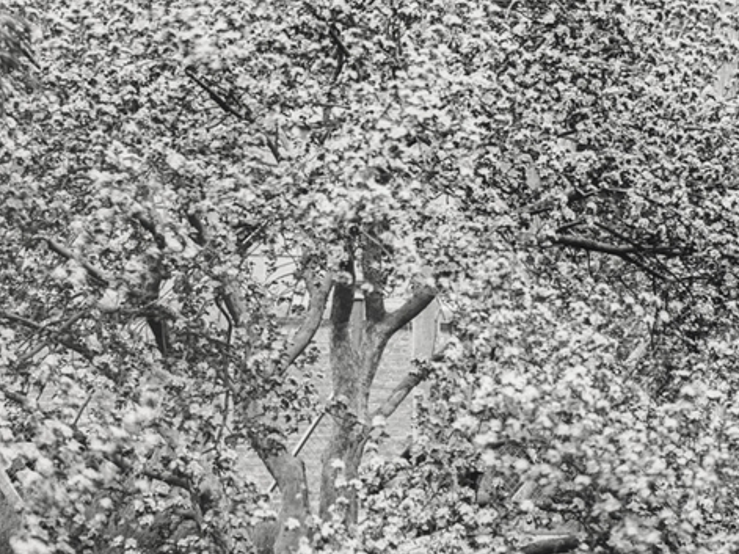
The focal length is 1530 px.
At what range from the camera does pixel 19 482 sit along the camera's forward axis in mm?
11001

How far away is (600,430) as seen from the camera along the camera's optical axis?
39.2 feet

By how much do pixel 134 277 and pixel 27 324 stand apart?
1.14 metres

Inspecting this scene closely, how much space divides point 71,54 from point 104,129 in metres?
0.86

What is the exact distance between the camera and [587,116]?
1482 cm

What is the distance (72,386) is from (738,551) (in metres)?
5.81

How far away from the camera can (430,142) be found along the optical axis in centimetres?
1287

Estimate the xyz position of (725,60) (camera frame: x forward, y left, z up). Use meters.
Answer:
(15.31, -3.51, 2.14)

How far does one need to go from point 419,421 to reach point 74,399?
296 centimetres

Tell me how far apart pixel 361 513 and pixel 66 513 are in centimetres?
247

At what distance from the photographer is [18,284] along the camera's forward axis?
12801 millimetres

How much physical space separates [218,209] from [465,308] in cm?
222

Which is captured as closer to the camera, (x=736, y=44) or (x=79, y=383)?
(x=79, y=383)

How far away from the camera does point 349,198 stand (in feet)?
38.2

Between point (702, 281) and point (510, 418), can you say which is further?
point (702, 281)

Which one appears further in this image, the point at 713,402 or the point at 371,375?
the point at 371,375

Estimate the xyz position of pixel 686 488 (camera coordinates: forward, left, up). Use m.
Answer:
(12.36, -2.52, -1.69)

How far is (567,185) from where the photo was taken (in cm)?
1461

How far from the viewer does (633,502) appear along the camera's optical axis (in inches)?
472

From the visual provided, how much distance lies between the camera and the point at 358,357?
50.4 feet

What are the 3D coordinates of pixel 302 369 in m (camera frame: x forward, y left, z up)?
(14.53, 0.64, -0.88)
